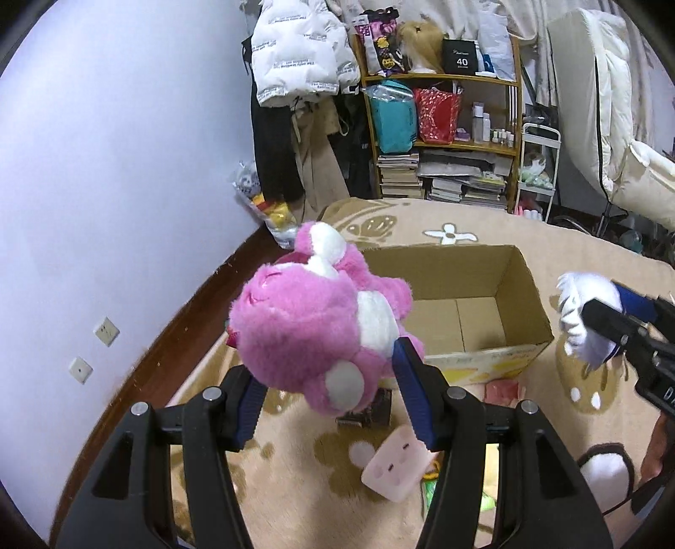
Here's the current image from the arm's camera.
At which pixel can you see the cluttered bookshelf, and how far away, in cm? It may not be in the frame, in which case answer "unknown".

<443, 139>, 95.3 centimetres

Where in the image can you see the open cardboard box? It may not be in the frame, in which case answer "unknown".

<460, 304>

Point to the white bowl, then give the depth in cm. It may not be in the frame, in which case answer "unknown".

unknown

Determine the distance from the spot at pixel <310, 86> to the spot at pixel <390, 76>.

approximately 40.7 centimetres

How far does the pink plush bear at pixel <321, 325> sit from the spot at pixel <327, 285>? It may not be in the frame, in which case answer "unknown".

approximately 1.5 centimetres

